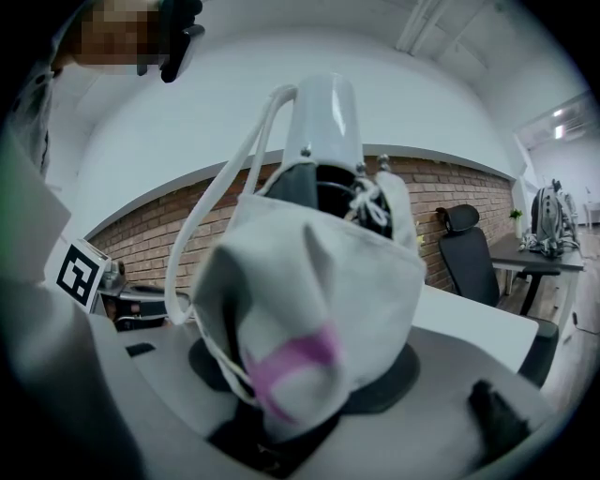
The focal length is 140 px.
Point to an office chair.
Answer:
(468, 245)

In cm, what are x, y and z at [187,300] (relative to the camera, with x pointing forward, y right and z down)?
(17.3, -17.5, 9.3)

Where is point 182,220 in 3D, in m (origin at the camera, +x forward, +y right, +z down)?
(0.606, -0.622, -0.101)

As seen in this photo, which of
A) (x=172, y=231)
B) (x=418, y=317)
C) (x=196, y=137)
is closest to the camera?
(x=418, y=317)

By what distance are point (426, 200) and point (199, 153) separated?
1.171m

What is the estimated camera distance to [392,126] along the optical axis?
1.640ft

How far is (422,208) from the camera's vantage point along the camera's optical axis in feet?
2.101

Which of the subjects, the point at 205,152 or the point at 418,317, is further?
the point at 205,152

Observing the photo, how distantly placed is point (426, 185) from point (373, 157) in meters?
0.371

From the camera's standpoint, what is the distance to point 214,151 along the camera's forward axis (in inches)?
18.71

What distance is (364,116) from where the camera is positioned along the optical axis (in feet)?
1.630

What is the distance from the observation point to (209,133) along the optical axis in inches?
18.75

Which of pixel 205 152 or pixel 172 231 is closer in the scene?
pixel 205 152

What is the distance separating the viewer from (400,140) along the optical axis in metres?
0.498

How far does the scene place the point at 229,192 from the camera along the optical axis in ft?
2.014

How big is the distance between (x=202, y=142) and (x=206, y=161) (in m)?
0.117

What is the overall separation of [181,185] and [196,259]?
36.9 centimetres

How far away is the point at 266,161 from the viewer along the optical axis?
551 mm

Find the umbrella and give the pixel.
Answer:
(314,281)
